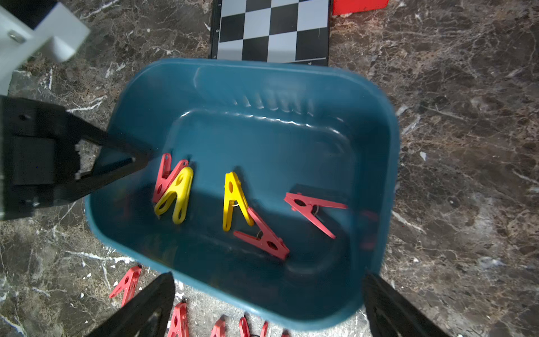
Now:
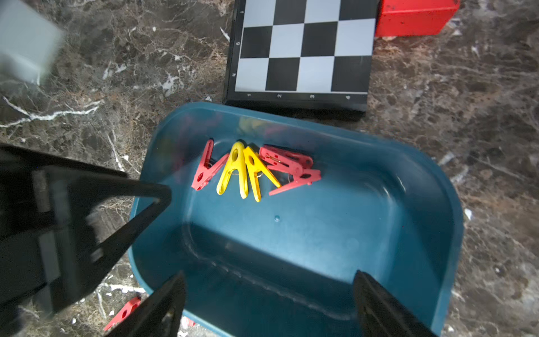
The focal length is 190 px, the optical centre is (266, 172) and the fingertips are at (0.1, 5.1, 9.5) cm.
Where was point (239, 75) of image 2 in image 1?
[219, 56]
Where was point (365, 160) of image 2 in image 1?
[318, 104]
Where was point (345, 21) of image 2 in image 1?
[304, 2]
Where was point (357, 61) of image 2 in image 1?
[316, 33]
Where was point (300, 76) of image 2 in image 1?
[270, 51]
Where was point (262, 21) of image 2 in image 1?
[237, 10]
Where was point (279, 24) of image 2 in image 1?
[250, 11]
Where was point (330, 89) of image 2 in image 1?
[295, 58]
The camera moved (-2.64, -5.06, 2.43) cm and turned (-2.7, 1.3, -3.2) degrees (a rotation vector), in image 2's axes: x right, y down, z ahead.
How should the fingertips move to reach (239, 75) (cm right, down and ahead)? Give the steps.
In image 1: (219, 56)
Lens distortion: small, but non-square pixels can throw off triangulation
Depth ≈ 20.0 cm
Right of the camera ≈ -2.8 cm
Down from the camera ≈ -9.6 cm
From the fingertips = (right, down, depth) - fingertips = (-2.8, -9.6, 20.0) - (0.1, 5.1, 9.5) = (-2.9, -14.7, 10.5) cm
Between the fingers? no
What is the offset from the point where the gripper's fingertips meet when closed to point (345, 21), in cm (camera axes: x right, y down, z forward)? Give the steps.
In image 1: (304, 2)
Lens distortion: small
Corrected for the turn = (304, 2) rotated by (2.7, -1.3, 3.2) degrees = (311, -12)
Disparity in x = 311 - 345 = -34 px
Pixels from centre = 311 - 266 = 45 px
Depth = (focal length * move right - pixels from centre * move ahead) / disparity = (190 * (-2.64) - 45 * 2.43) / (-34) = (-501.6 - 109.35) / (-34) = -610.95 / (-34) = 18.0 cm
Right of the camera ≈ 7.5 cm
Down from the camera ≈ -13.4 cm
From the fingertips = (right, down, depth) - fingertips = (7.5, -13.4, 18.0) - (0.1, 5.1, 9.5) = (7.4, -18.5, 8.5) cm
Between the fingers? no
